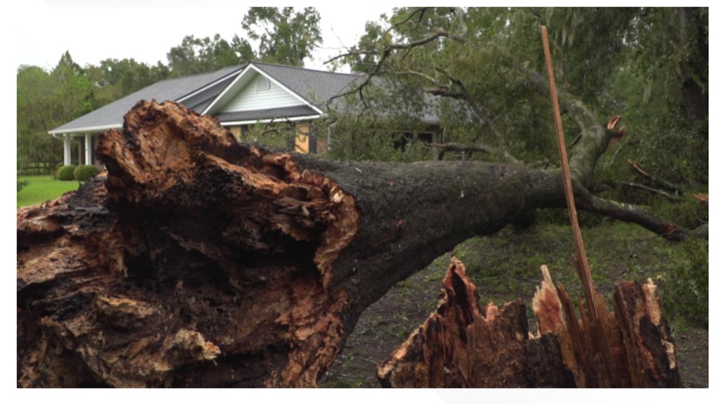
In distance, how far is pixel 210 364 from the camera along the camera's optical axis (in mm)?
3282

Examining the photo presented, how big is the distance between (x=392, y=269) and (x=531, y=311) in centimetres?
259

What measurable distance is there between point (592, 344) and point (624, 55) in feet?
25.6

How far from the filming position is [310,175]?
3.40 metres

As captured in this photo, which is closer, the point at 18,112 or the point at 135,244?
the point at 135,244

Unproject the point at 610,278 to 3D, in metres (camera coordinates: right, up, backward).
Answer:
(2.66, -0.81, -6.87)

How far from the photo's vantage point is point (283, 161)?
3.53 meters

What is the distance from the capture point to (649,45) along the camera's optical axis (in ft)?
29.7

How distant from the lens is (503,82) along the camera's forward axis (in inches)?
358

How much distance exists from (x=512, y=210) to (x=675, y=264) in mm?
1484

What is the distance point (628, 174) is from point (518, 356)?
6.92 metres

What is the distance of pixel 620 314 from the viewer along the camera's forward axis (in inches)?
137

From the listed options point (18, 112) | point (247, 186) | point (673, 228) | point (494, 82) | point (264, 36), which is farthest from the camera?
point (264, 36)

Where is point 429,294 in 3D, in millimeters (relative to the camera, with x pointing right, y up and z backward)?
(730, -966, -6795)

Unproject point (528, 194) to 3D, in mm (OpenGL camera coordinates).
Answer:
(1603, 70, -6161)

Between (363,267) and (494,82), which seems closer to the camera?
(363,267)

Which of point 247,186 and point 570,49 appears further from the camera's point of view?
point 570,49

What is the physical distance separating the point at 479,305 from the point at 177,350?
1604 millimetres

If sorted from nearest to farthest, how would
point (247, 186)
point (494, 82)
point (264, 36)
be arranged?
point (247, 186)
point (494, 82)
point (264, 36)

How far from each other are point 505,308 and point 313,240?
1.10m

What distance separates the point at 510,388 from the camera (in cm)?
345

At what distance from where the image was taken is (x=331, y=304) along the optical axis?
3.48 m

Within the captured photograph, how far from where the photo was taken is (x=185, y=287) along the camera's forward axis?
3466 millimetres
